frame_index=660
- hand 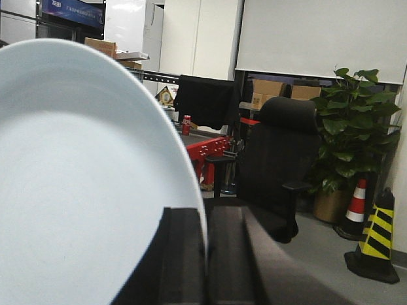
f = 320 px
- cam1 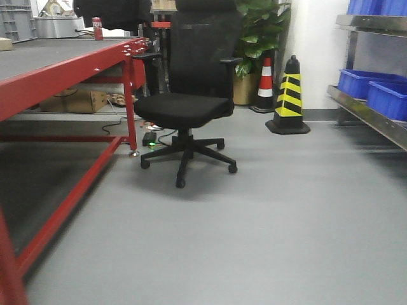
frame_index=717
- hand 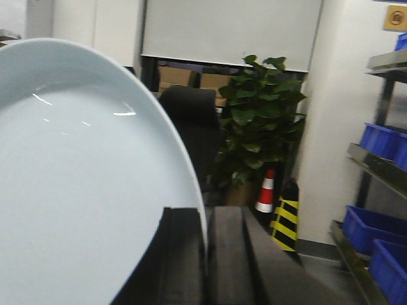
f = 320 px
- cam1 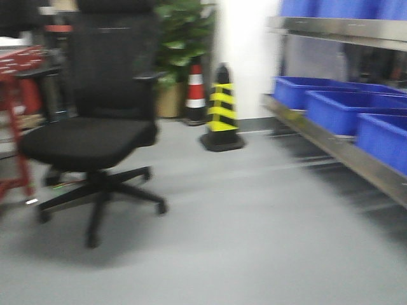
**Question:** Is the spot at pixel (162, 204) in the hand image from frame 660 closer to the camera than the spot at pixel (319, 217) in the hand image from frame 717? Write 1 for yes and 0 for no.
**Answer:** 1

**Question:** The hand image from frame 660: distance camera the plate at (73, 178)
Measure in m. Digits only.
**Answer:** 0.17

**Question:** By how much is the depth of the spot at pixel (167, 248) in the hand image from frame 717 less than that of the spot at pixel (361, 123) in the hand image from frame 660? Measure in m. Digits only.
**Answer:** 2.38

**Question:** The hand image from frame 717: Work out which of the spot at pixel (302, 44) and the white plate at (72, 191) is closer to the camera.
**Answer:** white plate at (72, 191)

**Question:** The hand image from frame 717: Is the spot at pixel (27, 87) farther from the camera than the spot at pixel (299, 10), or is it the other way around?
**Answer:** spot at pixel (299, 10)

